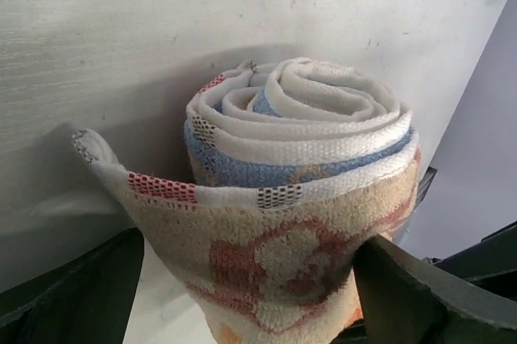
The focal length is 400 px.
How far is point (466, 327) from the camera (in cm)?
6.7
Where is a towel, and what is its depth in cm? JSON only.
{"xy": [302, 144], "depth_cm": 10.5}
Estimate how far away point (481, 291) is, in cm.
8.8
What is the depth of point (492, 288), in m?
0.169
